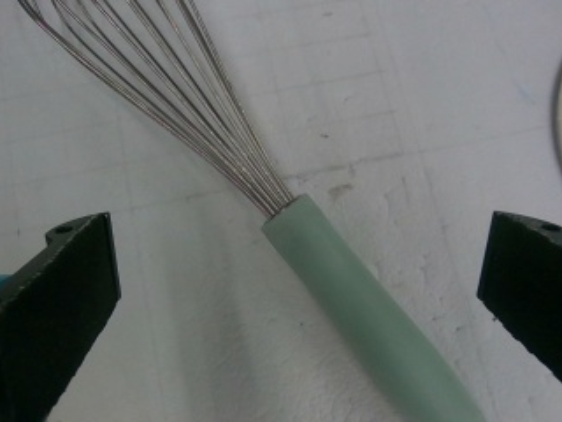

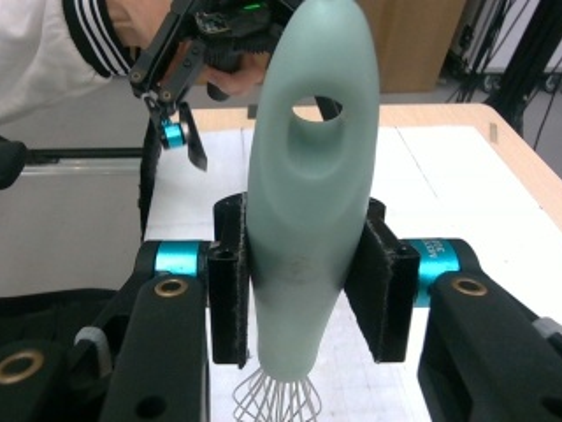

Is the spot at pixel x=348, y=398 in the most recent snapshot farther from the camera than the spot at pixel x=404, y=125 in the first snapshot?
yes

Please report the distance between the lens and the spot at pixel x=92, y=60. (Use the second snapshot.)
32.1 cm

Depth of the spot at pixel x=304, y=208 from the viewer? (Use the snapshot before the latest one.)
14.5 cm

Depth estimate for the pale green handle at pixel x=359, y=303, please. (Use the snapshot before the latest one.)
14.0 cm

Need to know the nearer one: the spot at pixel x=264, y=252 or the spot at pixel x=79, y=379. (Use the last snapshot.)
the spot at pixel x=79, y=379

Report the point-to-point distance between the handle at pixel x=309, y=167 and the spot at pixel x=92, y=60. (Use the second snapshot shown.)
32.4 cm

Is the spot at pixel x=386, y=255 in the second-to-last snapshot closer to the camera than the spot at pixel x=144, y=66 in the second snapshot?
yes

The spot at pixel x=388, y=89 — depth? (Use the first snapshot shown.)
17.5 cm

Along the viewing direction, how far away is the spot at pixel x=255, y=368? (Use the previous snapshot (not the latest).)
15.0 cm

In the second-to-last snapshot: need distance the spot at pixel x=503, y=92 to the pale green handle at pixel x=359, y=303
12.0 cm

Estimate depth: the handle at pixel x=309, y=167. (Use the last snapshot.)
7.4 cm

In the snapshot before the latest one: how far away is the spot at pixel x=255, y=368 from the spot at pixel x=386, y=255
7.0 cm

